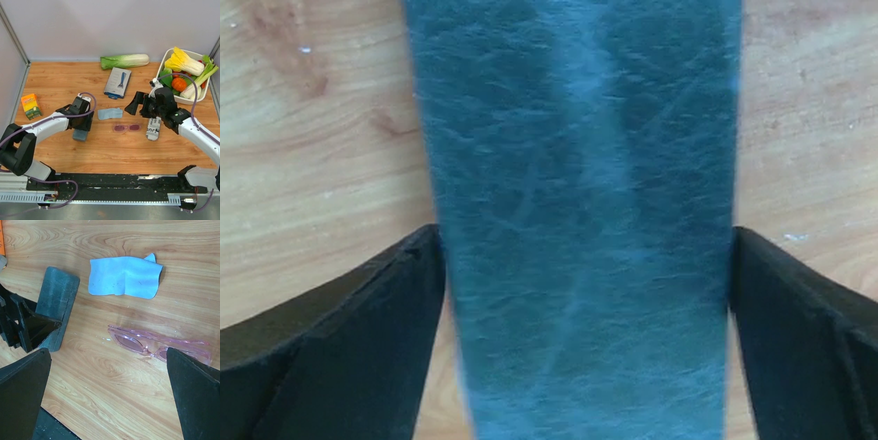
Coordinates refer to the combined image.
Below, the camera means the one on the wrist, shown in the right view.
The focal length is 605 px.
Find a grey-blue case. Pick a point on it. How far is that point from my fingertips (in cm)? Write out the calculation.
Where the fingertips would meet: at (584, 238), depth: about 14.9 cm
Grey-blue case: at (581, 148), depth: about 12.3 cm
Forward = object depth - fingertip depth = 12.3 - 14.9 = -2.6 cm
Right of the fingertips: about 0.0 cm
Down from the fingertips: about -2.1 cm
Straight-line distance = sqrt(forward^2 + right^2 + down^2) = sqrt((-2.6)^2 + 0.0^2 + (-2.1)^2) = 3.3 cm
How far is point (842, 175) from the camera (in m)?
0.17
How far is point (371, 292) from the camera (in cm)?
9.8
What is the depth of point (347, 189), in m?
0.17
